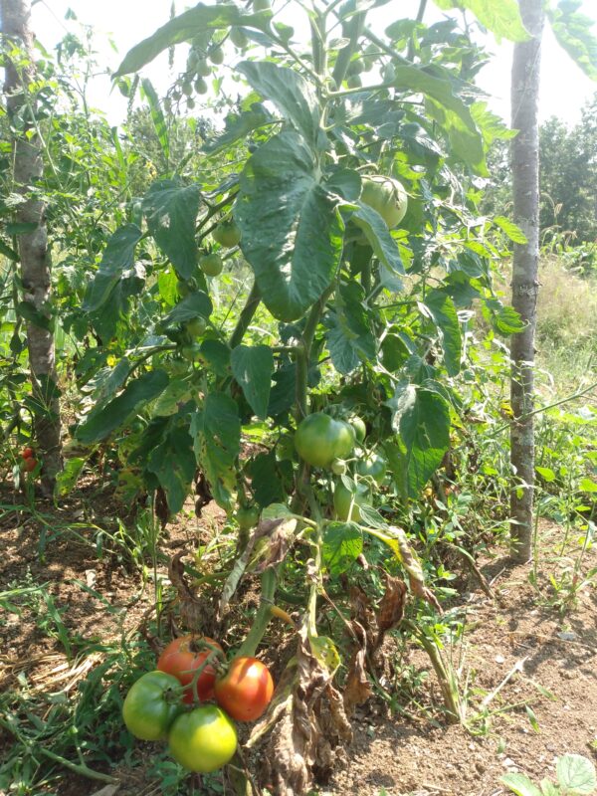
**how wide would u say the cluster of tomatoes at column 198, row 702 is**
It measures about 0.161 m.

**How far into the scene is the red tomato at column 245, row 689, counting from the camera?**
Its depth is about 0.910 m.

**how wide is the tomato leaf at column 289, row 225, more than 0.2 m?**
no

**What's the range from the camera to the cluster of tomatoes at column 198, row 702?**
Its depth is about 0.915 m.

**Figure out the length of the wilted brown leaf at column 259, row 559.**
About 0.132 m, I think.

